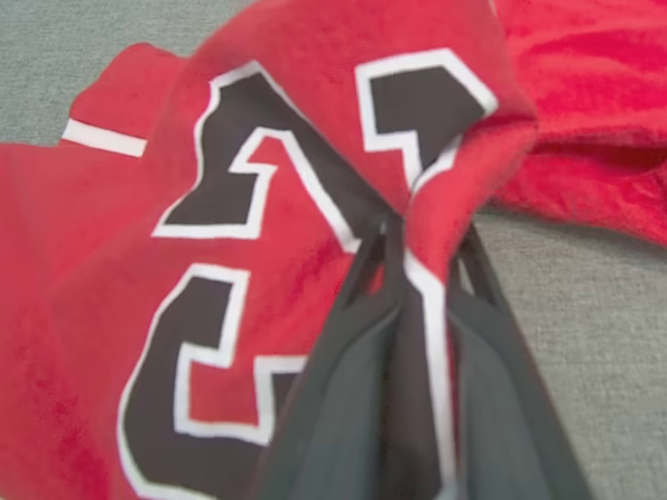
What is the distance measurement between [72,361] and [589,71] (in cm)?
17.7

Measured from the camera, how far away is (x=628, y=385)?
0.166 m

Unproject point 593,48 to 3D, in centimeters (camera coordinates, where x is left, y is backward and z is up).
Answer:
(-9.3, -17.9, 7.2)

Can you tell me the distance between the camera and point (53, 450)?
0.154 metres

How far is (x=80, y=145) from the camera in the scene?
0.209m

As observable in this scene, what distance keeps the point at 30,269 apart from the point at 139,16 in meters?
0.149

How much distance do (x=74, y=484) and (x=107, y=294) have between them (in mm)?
49

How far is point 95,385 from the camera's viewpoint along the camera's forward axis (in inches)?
5.82

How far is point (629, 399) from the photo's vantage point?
165mm

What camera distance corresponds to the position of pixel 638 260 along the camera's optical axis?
0.593 ft

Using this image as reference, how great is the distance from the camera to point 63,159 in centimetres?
20.0

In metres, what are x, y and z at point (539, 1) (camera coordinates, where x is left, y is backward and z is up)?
(-0.077, -0.190, 0.094)

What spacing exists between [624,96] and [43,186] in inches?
7.63

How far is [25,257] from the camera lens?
0.181 meters

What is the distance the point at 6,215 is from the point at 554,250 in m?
0.181

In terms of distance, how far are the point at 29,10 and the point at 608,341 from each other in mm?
301

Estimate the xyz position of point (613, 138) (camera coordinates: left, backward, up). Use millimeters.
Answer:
(-88, -159, 35)

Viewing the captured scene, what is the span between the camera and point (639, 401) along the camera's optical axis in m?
0.164
